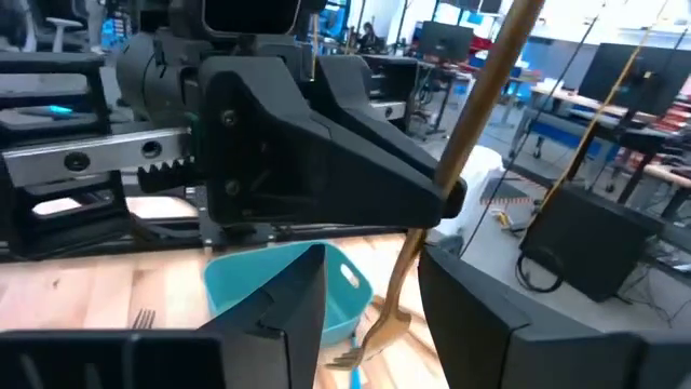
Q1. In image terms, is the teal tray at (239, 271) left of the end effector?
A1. Yes

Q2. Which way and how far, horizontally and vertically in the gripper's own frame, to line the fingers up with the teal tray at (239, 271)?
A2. Left: 0.158 metres, then down: 0.215 metres

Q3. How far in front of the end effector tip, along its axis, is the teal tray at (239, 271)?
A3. About 0.325 metres

